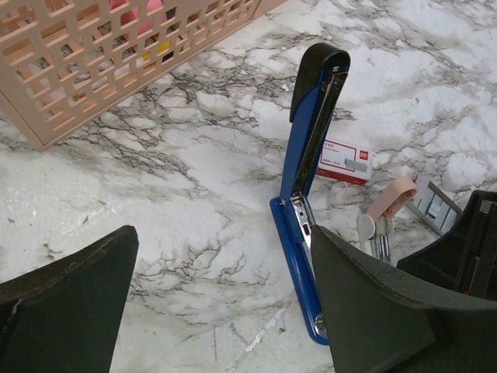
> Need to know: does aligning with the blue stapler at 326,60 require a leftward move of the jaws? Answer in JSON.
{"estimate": false}
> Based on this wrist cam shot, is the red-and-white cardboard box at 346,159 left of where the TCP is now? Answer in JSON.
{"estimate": false}
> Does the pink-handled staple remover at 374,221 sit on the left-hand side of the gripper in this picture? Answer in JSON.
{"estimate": false}
